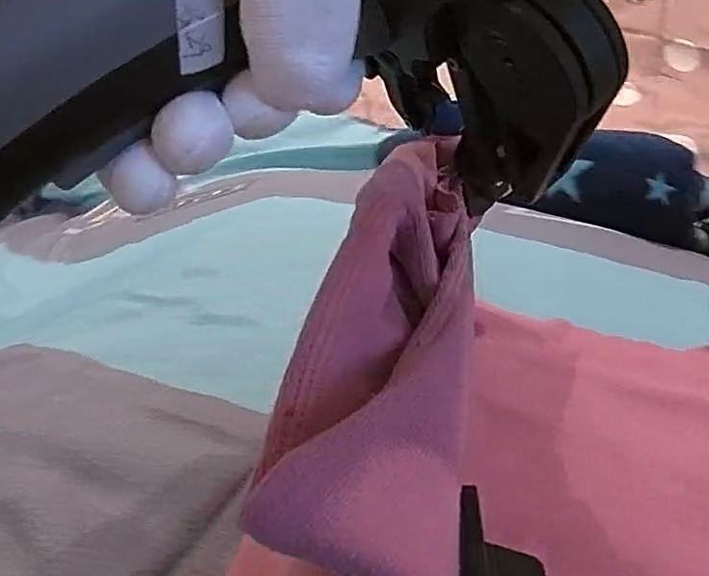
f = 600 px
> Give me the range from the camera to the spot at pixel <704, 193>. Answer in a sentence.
Along the camera's viewing axis, the spot at pixel <704, 193> is 518 millimetres out.
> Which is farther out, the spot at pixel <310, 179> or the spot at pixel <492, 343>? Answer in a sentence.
Of the spot at pixel <310, 179> and the spot at pixel <492, 343>, the more remote from the camera is the spot at pixel <310, 179>.
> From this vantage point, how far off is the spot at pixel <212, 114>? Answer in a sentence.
The spot at pixel <212, 114> appears at a camera distance of 110 millimetres.
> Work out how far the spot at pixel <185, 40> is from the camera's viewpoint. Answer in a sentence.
From the viewpoint of this photo, the spot at pixel <185, 40> is 97 millimetres away.
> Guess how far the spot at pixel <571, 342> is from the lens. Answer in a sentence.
Relative to the camera, the spot at pixel <571, 342> sits at a depth of 299 millimetres.
